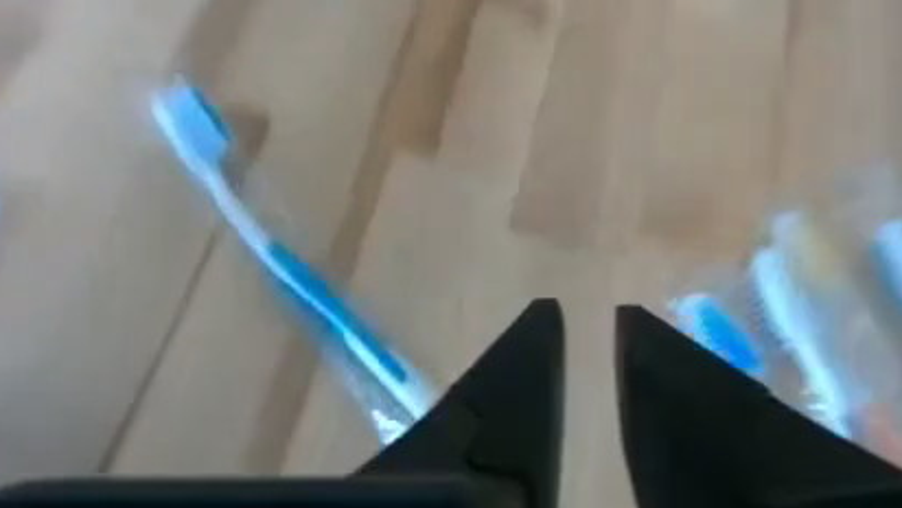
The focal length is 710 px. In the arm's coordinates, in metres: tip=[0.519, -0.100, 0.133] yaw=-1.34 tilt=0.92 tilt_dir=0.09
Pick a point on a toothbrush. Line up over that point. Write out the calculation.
Toothbrush: at (191, 123)
Spot straight below the gripper: (495, 475)
Error right in the picture ≈ -0.107 m
Error up in the picture ≈ 0.109 m
Picture right, in the arm's axes = (cos(yaw), sin(yaw)) = (cos(-1.34), sin(-1.34)) = (0.229, -0.973)
Picture up, in the arm's axes = (-sin(yaw), cos(yaw)) = (0.973, 0.229)
Move = error right × picture right + error up × picture up = -0.107 × (0.229, -0.973) + 0.109 × (0.973, 0.229) = (0.082, 0.129) m
New position = tip + move = (0.519, -0.100) + (0.082, 0.129) = (0.601, 0.029) m
Distance to move = √(0.082² + 0.129²) = 0.153 m
Lined up before moving (within 0.02 m)? 0.153 ≥ 0.02, so no
